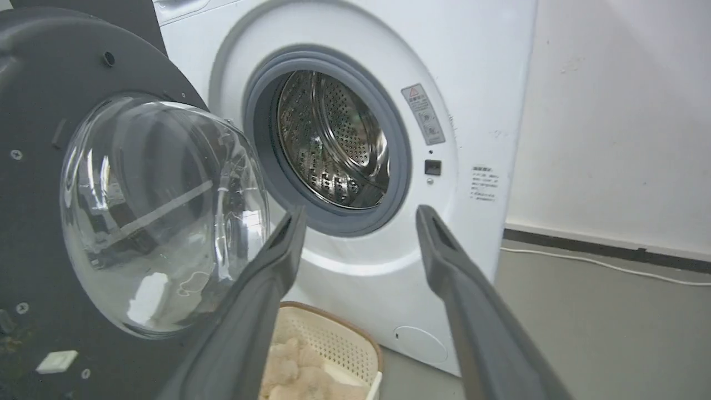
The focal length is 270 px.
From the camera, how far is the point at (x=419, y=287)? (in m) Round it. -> Roughly 0.48 meters.
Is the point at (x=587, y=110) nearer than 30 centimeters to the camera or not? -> No.
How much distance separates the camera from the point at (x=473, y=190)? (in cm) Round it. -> Roughly 35 centimeters.
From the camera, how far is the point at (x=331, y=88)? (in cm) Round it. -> Roughly 70 centimeters.
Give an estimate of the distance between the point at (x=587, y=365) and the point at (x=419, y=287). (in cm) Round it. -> Roughly 45 centimeters.
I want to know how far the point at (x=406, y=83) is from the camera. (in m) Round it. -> Roughly 0.34 meters.
